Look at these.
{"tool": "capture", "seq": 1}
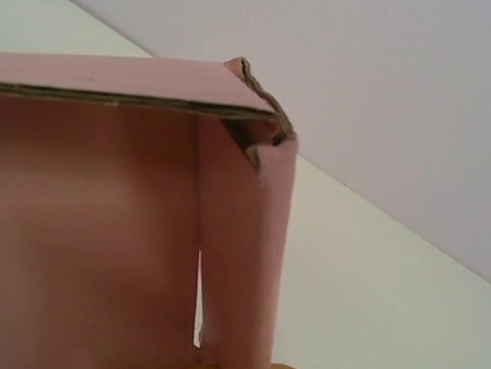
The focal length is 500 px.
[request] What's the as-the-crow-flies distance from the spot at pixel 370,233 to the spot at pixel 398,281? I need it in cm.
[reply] 5.8 cm.
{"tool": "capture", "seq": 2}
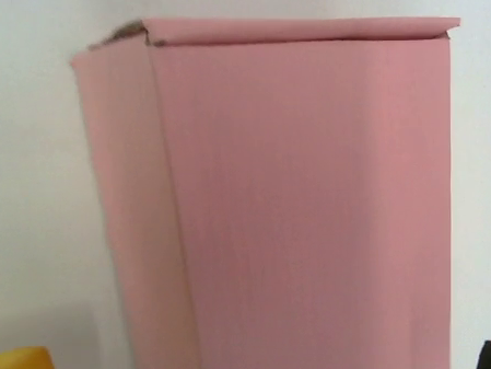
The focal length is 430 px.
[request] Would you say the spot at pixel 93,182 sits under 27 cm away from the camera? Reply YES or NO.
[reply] YES.
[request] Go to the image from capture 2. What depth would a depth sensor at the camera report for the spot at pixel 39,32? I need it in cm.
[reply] 10.1 cm.
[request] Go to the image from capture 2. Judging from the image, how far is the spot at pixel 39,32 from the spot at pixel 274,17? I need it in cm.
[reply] 6.9 cm.
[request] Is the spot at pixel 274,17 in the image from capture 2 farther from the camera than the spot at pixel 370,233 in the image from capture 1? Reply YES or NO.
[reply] NO.
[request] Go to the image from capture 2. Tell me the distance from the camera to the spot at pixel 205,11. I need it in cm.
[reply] 12.2 cm.
